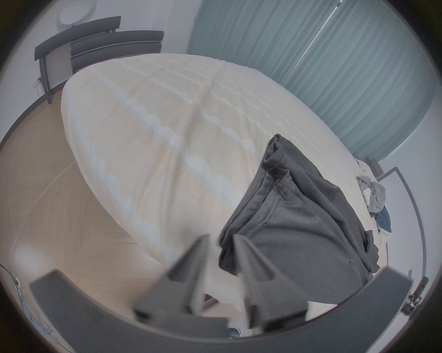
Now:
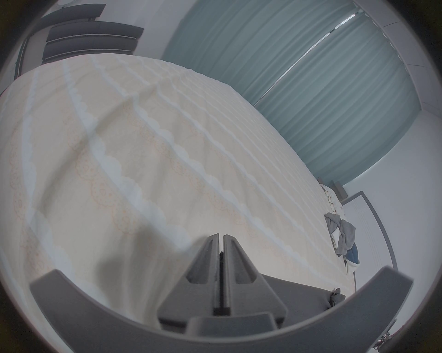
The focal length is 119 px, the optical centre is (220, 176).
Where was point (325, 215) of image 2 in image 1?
[357, 177]
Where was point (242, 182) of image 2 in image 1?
[282, 120]
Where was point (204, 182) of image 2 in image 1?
[263, 114]
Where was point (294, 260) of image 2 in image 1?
[324, 171]
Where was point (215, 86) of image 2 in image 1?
[247, 71]
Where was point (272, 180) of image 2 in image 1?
[303, 128]
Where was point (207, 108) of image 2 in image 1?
[250, 85]
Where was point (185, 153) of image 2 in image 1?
[250, 102]
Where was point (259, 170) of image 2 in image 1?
[292, 120]
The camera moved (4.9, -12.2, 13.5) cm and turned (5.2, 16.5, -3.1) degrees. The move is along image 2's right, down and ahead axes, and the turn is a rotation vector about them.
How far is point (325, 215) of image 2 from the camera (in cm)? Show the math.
Match in image 1: (357, 177)
Lens distortion: too large to triangulate
Depth by eye ~ 49.6 cm
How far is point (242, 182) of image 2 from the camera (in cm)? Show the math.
Match in image 1: (282, 120)
Lens distortion: too large to triangulate
Depth by eye ~ 18.9 cm
